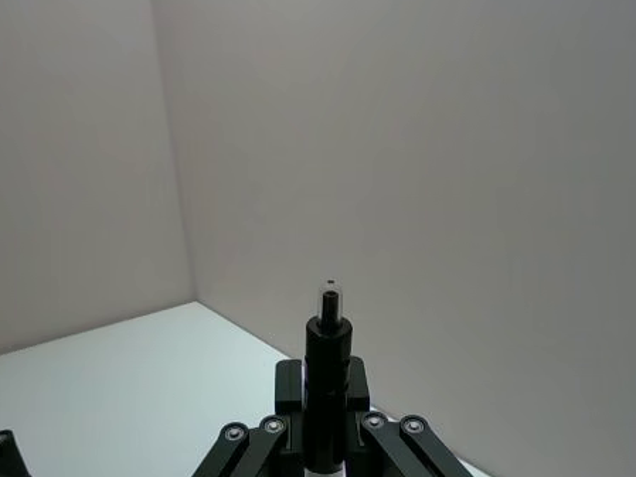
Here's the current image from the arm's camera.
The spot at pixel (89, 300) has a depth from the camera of 89cm.
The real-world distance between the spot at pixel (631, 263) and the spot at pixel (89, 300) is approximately 78cm.
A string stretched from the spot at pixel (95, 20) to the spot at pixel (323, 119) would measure 48cm.
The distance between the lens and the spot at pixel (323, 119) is 56cm.
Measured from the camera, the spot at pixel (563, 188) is 37cm away.
